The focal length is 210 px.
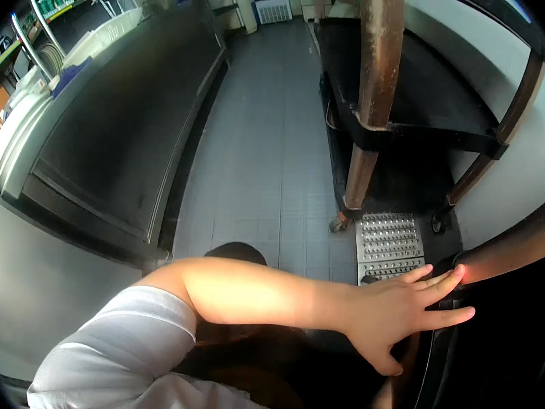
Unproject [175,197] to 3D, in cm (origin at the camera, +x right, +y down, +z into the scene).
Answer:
(-50.6, -3.9, 101.7)

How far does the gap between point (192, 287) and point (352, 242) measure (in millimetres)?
683

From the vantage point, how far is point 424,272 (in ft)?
0.751

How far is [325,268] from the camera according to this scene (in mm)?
744

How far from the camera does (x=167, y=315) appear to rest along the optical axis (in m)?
0.175

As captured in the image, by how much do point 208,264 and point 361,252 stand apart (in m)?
0.660

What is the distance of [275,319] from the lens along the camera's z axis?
213 millimetres

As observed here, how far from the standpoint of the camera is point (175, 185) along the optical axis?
1.037 meters

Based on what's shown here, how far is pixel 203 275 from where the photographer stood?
0.752 ft

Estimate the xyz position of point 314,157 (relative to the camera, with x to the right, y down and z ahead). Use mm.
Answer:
(202, -226, 973)

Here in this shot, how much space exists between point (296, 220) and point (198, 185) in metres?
0.526

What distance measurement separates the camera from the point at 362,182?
510mm

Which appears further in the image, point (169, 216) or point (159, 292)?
point (169, 216)

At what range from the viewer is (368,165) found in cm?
45.3

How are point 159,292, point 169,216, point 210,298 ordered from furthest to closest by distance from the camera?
1. point 169,216
2. point 210,298
3. point 159,292

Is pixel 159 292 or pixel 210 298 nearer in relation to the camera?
pixel 159 292

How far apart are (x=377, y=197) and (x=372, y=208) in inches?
2.10

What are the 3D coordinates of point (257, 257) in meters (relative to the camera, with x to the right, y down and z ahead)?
(-0.028, 0.100, 0.388)

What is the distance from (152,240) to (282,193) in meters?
0.587

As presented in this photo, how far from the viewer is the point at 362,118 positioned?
33.6 centimetres

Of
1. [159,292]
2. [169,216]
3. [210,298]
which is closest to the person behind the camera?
[159,292]

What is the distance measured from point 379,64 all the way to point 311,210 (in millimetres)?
675
